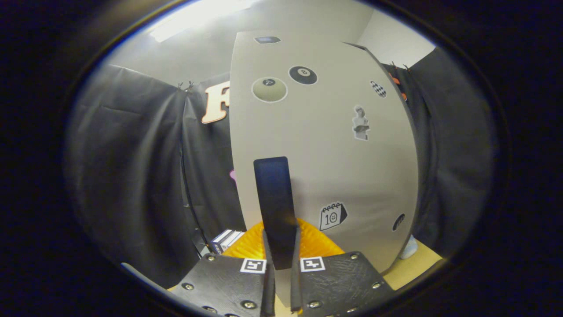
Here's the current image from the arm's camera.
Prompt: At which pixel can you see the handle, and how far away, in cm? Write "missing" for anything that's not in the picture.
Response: column 275, row 198, 10 centimetres

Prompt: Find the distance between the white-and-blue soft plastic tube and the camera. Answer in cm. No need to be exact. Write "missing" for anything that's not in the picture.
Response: missing

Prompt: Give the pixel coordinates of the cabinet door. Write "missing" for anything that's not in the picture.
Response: column 325, row 154

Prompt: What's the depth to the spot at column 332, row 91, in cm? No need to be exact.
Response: It's roughly 15 centimetres from the lens.

